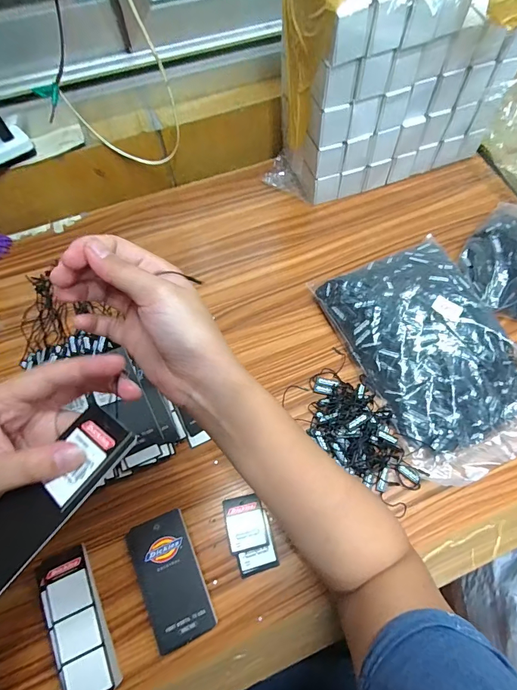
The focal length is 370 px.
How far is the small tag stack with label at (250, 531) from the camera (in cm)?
36.8
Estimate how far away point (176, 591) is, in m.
0.33
